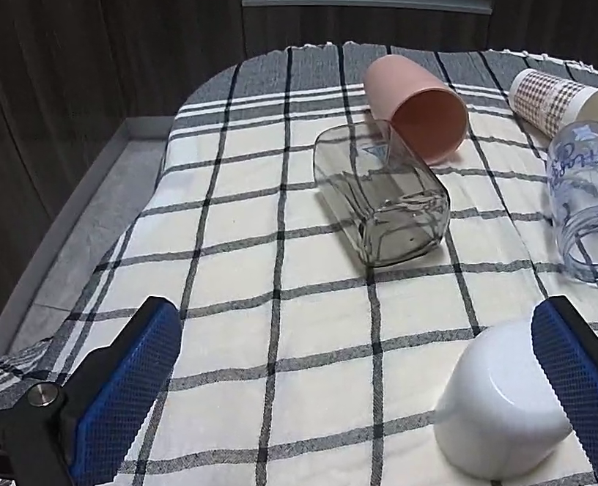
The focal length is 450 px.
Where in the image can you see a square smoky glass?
(379, 202)

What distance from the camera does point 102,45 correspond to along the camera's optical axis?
1020 millimetres

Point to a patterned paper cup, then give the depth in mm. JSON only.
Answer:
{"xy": [555, 105], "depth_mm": 345}

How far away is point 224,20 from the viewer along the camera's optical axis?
3.222ft

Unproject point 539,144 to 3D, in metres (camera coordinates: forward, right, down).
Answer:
(0.385, 0.232, -0.092)

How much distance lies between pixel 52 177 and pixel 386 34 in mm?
846

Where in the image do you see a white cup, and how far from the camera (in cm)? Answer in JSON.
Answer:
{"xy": [495, 408], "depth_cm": 16.1}

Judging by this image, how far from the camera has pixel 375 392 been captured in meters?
0.234

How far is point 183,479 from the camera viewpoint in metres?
0.200

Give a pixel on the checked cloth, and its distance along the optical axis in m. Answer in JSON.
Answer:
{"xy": [289, 322], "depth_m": 0.271}

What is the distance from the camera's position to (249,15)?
3.169ft

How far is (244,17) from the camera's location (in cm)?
97.1

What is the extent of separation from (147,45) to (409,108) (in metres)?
0.930

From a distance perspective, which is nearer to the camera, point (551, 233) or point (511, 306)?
point (511, 306)

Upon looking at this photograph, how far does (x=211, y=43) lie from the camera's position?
102.9 centimetres

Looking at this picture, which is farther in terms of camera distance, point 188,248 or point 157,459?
point 188,248

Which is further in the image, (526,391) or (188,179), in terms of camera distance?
(188,179)

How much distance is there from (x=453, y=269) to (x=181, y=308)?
0.591ft

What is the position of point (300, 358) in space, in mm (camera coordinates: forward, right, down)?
(253, 0, 66)

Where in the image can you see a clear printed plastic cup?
[596,199]

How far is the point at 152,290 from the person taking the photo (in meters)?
0.291

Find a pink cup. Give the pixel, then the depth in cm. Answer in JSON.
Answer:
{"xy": [421, 119], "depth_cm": 36.8}

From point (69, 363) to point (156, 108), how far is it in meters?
1.091
